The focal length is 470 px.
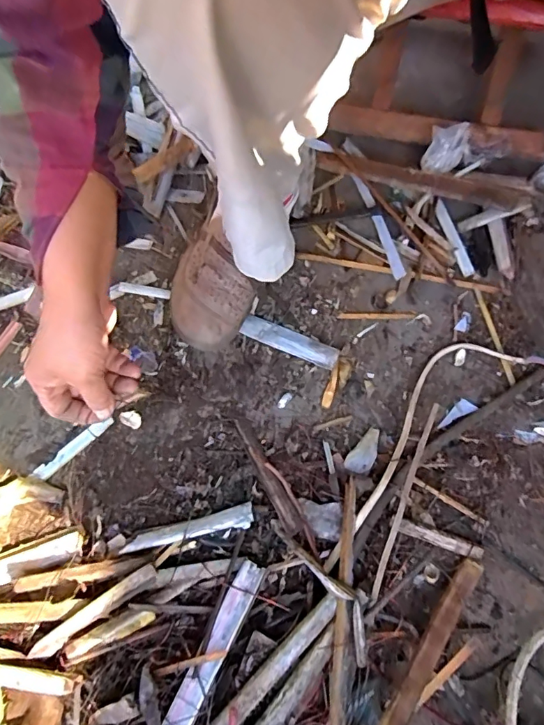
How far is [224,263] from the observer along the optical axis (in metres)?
0.48

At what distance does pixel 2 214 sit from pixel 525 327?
630mm

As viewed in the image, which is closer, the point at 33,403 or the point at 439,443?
the point at 439,443

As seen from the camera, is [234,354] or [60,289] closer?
[60,289]

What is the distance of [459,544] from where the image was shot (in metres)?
0.44

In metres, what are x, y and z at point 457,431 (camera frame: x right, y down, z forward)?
(0.184, 0.068, 0.471)

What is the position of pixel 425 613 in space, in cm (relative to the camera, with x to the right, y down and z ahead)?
(13.9, 22.7, 42.6)

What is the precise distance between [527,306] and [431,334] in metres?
0.12

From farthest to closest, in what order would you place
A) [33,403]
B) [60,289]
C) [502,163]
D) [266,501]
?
[502,163] → [33,403] → [266,501] → [60,289]

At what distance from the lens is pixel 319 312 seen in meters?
0.53

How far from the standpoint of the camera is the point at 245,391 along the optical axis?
51.0 centimetres

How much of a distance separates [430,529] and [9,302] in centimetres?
51.5

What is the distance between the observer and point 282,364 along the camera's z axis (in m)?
0.51

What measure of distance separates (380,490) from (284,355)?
171mm

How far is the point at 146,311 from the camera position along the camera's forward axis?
0.54 metres

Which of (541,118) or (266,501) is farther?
(541,118)

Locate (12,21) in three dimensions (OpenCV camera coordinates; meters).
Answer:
(-0.139, -0.183, 0.254)

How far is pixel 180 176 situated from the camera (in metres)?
0.59

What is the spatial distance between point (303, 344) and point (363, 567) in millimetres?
228

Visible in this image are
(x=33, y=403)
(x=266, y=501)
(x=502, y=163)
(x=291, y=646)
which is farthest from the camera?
(x=502, y=163)

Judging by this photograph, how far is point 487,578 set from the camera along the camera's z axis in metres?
0.44

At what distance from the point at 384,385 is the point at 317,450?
0.329 ft

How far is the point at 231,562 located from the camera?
431 mm
